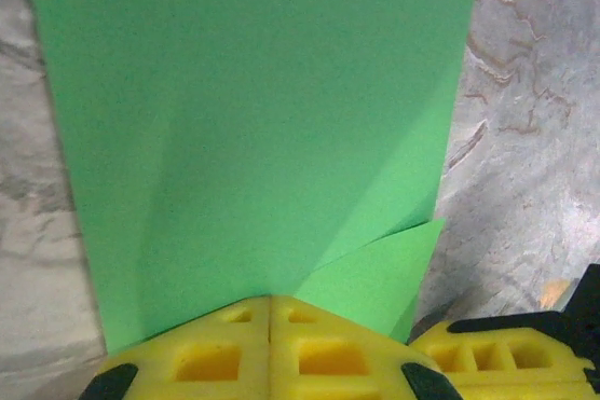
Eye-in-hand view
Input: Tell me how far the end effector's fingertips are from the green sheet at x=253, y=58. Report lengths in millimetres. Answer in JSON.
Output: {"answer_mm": 57}
